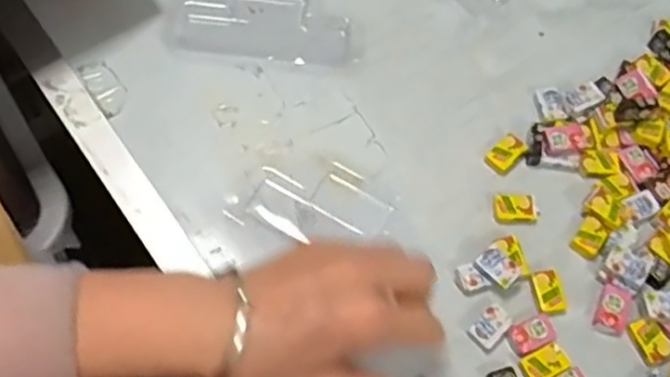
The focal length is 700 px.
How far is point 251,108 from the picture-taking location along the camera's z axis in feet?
1.570

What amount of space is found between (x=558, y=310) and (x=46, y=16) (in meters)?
0.390

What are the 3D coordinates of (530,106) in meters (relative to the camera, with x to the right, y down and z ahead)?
(0.137, -0.057, 0.487)

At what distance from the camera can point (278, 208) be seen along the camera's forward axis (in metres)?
0.452

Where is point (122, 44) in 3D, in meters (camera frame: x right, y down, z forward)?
(-0.151, -0.102, 0.494)

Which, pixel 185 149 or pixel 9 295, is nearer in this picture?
pixel 9 295

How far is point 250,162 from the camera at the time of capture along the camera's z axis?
46.4 centimetres

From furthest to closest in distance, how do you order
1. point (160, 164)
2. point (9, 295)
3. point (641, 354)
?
1. point (160, 164)
2. point (641, 354)
3. point (9, 295)

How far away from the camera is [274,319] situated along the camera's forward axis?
32.0 cm

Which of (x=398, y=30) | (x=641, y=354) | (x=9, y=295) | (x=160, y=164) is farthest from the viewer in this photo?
(x=398, y=30)

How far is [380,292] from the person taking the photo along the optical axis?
33.1cm

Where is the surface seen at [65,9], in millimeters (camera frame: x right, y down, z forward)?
(-189, -125, 489)

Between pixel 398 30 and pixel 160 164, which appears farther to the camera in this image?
pixel 398 30

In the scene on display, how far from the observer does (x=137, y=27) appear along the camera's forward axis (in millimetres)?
501

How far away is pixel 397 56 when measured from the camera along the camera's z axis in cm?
50.2

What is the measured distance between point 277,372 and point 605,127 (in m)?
0.288

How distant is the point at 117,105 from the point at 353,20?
178mm

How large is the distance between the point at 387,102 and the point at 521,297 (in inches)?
6.30

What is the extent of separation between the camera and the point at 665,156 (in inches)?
18.39

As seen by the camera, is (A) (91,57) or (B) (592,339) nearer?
(B) (592,339)

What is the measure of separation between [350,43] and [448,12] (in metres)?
0.081

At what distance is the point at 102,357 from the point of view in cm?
30.2

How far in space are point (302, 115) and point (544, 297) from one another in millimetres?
197
